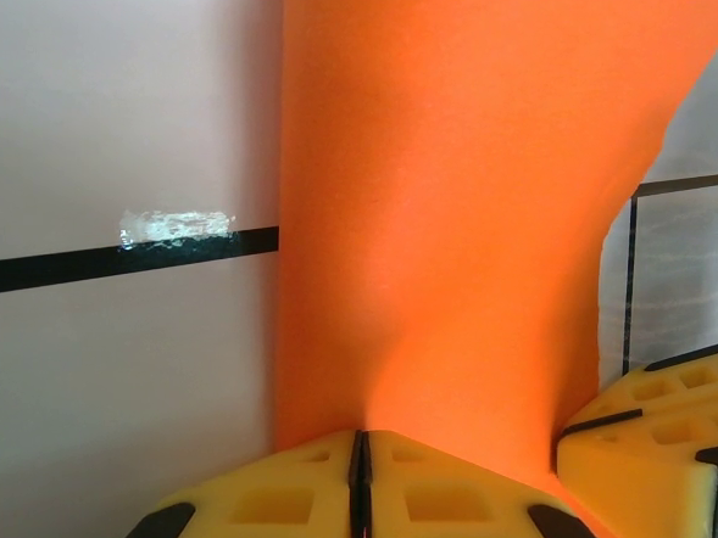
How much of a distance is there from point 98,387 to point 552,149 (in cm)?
10.3

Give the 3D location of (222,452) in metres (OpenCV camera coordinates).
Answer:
(-0.022, 0.030, 0.077)

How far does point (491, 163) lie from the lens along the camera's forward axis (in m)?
0.101

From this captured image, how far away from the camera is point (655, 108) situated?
13.9 cm

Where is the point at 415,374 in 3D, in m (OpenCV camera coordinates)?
(0.011, 0.022, 0.099)

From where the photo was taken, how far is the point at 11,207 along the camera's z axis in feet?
0.188

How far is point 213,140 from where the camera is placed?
70mm

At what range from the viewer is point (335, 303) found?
84 millimetres

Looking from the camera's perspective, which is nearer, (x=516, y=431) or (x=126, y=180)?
(x=126, y=180)

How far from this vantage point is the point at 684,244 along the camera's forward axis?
0.555ft

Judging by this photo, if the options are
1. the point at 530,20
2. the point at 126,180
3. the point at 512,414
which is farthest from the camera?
the point at 512,414

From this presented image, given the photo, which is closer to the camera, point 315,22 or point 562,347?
point 315,22

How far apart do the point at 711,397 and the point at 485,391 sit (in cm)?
6.1

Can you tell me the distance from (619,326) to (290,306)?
116mm

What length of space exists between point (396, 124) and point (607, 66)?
0.069 meters

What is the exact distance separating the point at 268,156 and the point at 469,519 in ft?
0.205

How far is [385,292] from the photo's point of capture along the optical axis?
0.293 ft

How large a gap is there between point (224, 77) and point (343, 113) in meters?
0.019

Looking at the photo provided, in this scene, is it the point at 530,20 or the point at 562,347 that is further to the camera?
the point at 562,347

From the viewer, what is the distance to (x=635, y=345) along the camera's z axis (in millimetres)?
157

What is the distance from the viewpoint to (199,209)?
0.071 meters

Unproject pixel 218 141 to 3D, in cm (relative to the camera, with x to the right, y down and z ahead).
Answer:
(-2.1, -1.9, 7.1)

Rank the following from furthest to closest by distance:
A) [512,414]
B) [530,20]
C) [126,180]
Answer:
[512,414] > [530,20] > [126,180]
